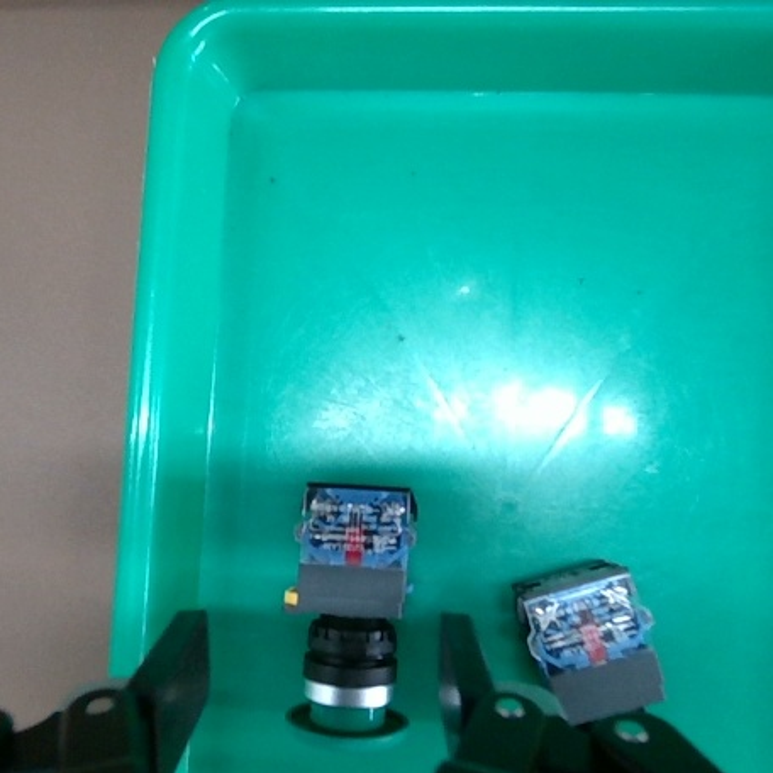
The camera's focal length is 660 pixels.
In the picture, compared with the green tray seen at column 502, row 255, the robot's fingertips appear lower.
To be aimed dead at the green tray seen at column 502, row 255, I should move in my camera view up.
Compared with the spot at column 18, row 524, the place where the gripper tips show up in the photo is lower.
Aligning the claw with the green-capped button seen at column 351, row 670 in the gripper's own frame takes 0.6 cm to the right and 2.0 cm down.
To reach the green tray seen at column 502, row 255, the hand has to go right.
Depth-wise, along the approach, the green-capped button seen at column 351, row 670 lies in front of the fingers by 2.7 cm.
